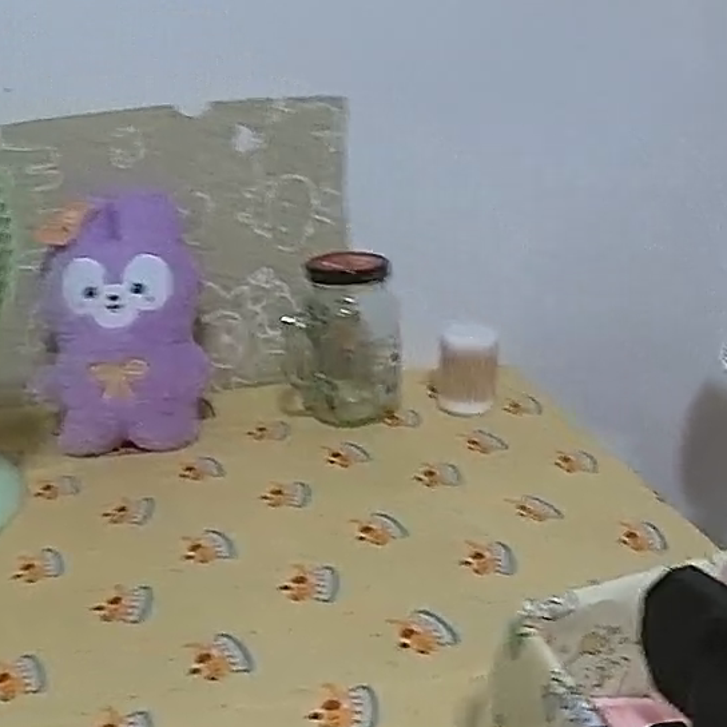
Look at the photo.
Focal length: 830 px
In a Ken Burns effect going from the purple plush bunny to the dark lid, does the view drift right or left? right
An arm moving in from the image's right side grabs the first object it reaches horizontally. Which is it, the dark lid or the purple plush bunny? the dark lid
